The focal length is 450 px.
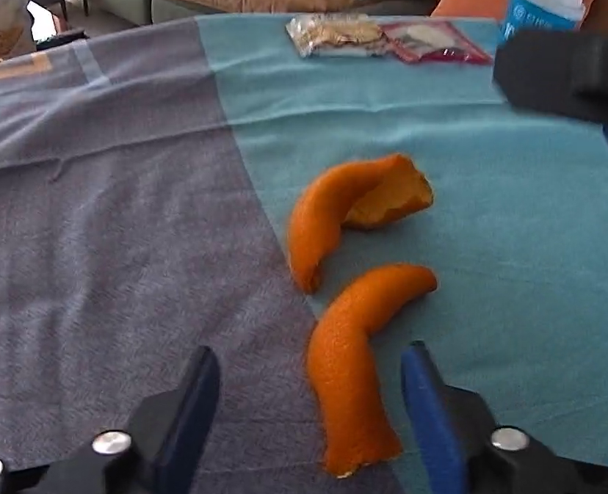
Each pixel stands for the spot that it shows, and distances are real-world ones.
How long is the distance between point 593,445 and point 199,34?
0.307m

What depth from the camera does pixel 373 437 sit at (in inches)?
4.37

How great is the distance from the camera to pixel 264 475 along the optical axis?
0.370 ft

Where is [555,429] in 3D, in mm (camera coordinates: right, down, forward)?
(85, 62, 126)

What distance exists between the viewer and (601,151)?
0.243 metres

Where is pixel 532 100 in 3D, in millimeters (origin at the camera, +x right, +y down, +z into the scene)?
(43, -27, 74)

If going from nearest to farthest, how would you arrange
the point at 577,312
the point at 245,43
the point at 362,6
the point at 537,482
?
the point at 537,482 → the point at 577,312 → the point at 245,43 → the point at 362,6

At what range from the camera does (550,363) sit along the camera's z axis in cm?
14.3

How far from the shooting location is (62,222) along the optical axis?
0.160 m

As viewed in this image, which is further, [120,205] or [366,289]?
[120,205]

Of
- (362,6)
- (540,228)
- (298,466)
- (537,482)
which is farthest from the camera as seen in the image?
(362,6)

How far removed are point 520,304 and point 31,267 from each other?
0.607 ft

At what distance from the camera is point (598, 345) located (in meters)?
0.149

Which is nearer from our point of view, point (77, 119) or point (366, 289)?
point (366, 289)

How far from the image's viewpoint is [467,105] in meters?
0.248

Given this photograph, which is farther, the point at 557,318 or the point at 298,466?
the point at 557,318

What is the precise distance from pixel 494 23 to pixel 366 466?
383 mm

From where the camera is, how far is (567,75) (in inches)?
2.65

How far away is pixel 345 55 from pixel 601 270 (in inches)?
7.78

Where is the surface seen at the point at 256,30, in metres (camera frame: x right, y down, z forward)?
(-0.032, -0.146, 0.279)

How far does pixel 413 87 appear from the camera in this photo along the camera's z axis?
253 millimetres

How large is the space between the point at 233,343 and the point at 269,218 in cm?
5.5

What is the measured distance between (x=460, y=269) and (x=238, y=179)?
97mm
